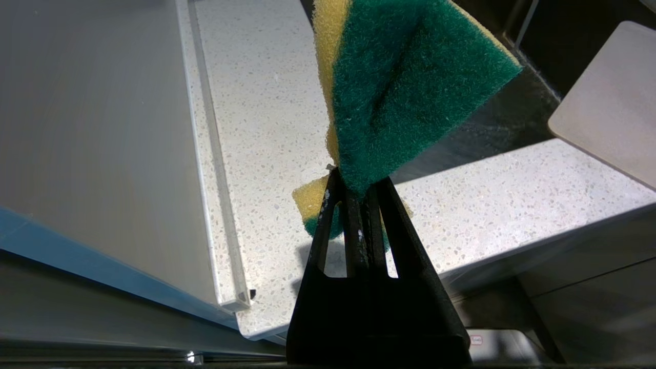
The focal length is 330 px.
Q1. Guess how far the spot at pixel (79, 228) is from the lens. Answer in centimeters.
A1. ~12.1 cm

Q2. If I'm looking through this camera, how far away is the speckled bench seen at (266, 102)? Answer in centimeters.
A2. ~41.8 cm

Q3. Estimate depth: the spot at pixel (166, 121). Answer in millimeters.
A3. ~260 mm

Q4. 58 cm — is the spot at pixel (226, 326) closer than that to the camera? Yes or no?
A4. Yes

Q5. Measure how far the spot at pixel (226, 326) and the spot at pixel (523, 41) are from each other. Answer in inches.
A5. ~32.6 in

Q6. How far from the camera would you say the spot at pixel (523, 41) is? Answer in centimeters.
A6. ~74.6 cm

